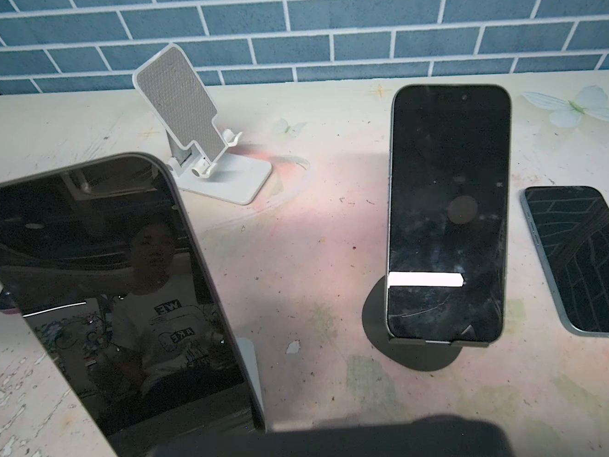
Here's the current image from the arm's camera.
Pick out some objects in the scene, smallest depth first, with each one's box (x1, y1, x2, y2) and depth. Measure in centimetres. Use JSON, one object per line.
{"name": "black smartphone", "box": [385, 85, 511, 344], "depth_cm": 19.1}
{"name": "black phone stand", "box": [362, 276, 462, 371], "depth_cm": 24.0}
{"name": "white phone stand", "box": [133, 43, 272, 205], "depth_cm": 32.7}
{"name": "blue object", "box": [203, 2, 286, 35], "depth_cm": 45.6}
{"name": "blue object", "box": [334, 32, 391, 61], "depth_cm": 47.6}
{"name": "blue object", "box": [253, 35, 330, 64], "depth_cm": 48.3}
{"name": "blue object", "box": [223, 68, 293, 85], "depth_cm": 51.7}
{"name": "blue object", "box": [48, 47, 107, 72], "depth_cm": 51.8}

